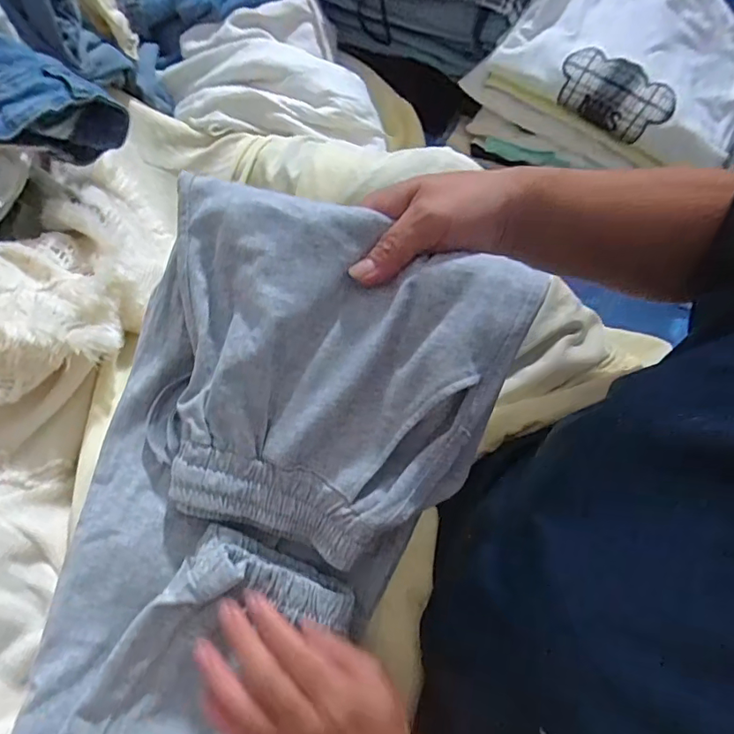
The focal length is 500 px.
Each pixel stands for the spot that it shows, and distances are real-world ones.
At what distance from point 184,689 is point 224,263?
0.284m

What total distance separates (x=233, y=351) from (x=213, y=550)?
0.424ft

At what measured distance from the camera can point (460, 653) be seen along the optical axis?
1.167 feet

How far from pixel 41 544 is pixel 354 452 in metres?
0.253

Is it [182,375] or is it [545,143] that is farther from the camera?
[545,143]

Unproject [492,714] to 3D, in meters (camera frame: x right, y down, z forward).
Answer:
(0.086, 0.240, 0.331)

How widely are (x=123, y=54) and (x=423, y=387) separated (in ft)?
1.763

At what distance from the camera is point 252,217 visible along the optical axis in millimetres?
316

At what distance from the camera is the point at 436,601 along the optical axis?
37.2 cm

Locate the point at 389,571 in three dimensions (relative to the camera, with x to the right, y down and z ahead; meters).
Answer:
(0.016, 0.154, 0.363)

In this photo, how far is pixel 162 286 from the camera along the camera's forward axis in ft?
1.153

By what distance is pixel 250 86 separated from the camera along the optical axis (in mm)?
589

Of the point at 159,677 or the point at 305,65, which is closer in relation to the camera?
the point at 159,677

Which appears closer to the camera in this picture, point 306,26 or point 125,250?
point 125,250

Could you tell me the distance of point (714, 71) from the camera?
637 millimetres

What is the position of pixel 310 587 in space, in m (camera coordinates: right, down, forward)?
(-0.039, 0.153, 0.328)

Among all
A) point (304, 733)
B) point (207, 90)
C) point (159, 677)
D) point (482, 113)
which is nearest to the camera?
point (304, 733)

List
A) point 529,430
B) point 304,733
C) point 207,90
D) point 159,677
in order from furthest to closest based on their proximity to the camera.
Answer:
1. point 207,90
2. point 529,430
3. point 159,677
4. point 304,733

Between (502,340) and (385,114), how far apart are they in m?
0.455

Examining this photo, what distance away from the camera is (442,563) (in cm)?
37.8

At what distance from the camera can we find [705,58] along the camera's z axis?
0.629 m

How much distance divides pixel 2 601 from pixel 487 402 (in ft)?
1.191

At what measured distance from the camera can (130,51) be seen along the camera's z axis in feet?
1.922
